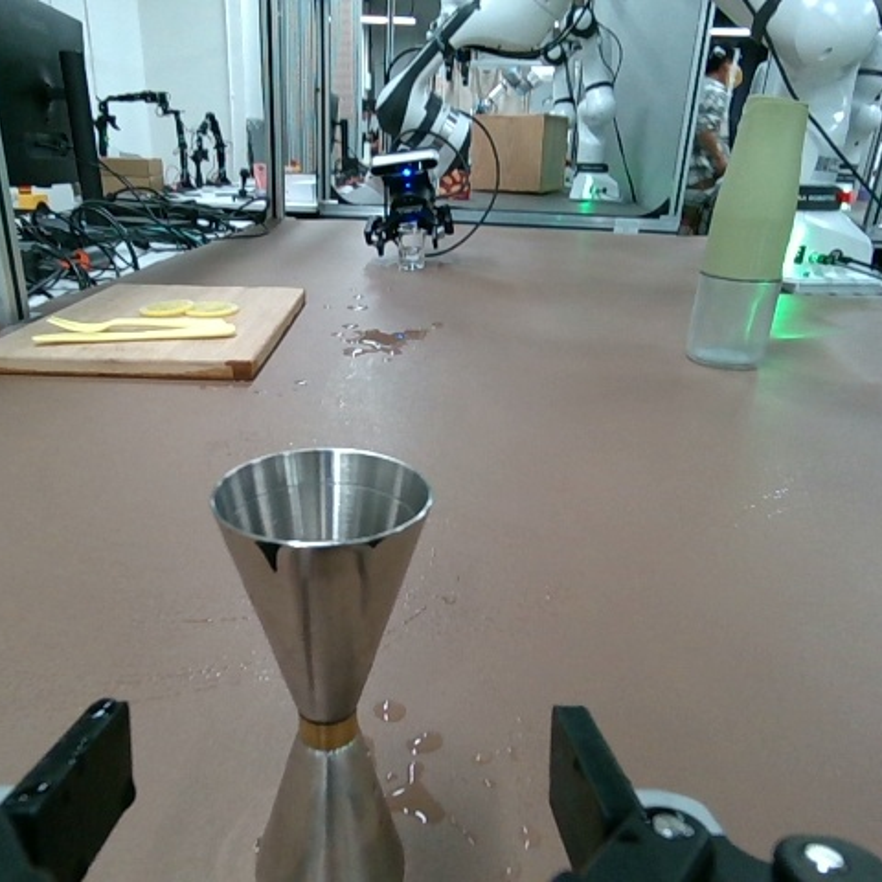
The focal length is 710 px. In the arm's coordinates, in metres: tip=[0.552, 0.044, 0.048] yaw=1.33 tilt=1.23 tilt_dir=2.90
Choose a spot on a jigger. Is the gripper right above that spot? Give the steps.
Jigger: pixel (322, 662)
Spot straight below the gripper: (343, 717)
Offset right in the picture ≈ -0.004 m
Offset up in the picture ≈ -0.002 m
Picture right, in the arm's axes = (cos(yaw), sin(yaw)) = (cos(1.33), sin(1.33)) = (0.238, 0.971)
Picture up, in the arm's axes = (-sin(yaw), cos(yaw)) = (-0.971, 0.238)
Move = offset right × picture right + offset up × picture up = -0.004 × (0.238, 0.971) + (-0.002) × (-0.971, 0.238) = (0.001, -0.004) m
Goal = tip + move = (0.552, 0.044) + (0.001, -0.004) = (0.553, 0.040) m
Length of the move = √(0.001² + (-0.004)²) = 0.004 m
Lined up (within 0.02 m)? 0.004 < 0.02, so yes
